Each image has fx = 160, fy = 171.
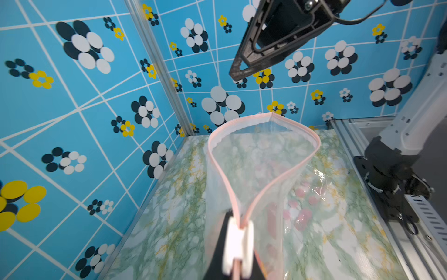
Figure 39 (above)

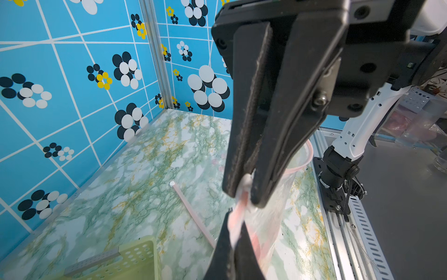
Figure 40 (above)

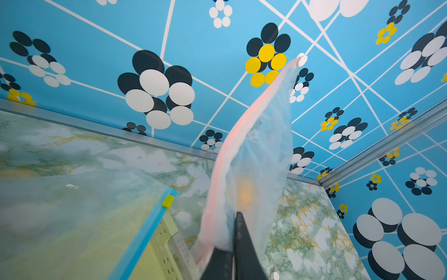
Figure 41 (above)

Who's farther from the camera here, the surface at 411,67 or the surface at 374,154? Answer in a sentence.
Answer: The surface at 374,154 is farther.
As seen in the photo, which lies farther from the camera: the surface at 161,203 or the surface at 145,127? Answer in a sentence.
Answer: The farther one is the surface at 145,127.
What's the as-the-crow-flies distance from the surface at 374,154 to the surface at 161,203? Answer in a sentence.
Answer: My estimate is 0.743 m.
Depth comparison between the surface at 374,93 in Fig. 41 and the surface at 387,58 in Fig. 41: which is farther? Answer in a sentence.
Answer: That would be the surface at 374,93 in Fig. 41.
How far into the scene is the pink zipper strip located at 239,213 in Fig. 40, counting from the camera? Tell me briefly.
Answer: Roughly 0.082 m from the viewpoint.
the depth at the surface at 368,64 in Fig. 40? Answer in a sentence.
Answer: It's roughly 0.087 m from the lens.
